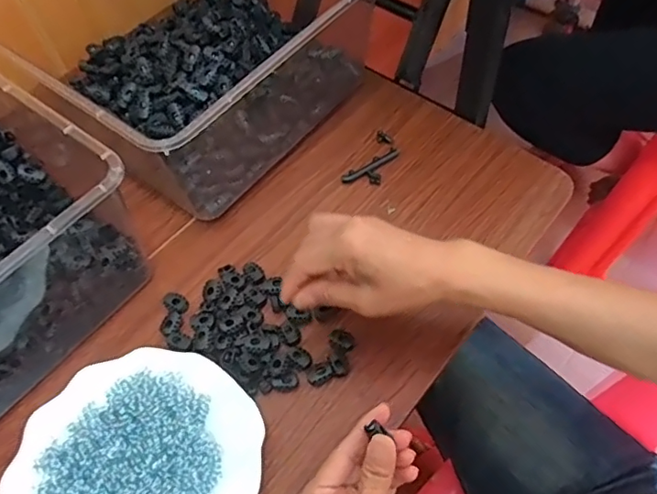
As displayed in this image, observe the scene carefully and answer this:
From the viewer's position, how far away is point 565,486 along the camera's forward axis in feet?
1.650

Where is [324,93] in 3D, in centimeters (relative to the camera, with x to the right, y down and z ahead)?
(-0.2, -16.3, 59.6)

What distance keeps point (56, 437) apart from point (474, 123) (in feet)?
1.629

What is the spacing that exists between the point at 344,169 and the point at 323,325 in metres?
0.177

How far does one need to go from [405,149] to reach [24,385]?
414mm

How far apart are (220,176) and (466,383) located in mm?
329

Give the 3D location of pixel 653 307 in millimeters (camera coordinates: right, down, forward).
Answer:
(237, 44, 377)

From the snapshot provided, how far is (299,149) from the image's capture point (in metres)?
0.594

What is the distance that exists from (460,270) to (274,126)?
0.263 m

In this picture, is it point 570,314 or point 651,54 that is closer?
point 570,314

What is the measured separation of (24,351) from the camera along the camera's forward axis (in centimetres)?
46.1

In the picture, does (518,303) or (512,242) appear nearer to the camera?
(518,303)

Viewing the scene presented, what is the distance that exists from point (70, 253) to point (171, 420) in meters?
0.160

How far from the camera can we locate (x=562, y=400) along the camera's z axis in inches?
21.75

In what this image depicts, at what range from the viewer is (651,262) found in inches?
41.42

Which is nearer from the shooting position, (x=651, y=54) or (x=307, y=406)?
(x=307, y=406)

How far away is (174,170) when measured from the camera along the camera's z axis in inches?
21.29

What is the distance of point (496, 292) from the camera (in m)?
0.392

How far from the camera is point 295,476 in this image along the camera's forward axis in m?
0.426

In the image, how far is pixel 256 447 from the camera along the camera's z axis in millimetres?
414

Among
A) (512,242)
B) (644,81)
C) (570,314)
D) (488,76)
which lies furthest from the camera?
(644,81)

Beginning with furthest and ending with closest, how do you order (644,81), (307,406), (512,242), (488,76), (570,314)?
1. (644,81)
2. (488,76)
3. (512,242)
4. (307,406)
5. (570,314)

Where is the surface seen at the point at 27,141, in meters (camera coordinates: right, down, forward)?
(-0.274, -0.095, 0.530)
